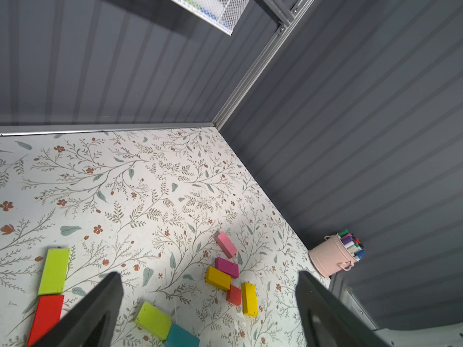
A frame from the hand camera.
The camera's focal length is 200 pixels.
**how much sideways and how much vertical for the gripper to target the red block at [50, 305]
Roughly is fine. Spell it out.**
twenty-two centimetres to the left, then twenty centimetres down

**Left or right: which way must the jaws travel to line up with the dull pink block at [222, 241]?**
right

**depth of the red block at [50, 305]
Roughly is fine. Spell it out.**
twenty-eight centimetres

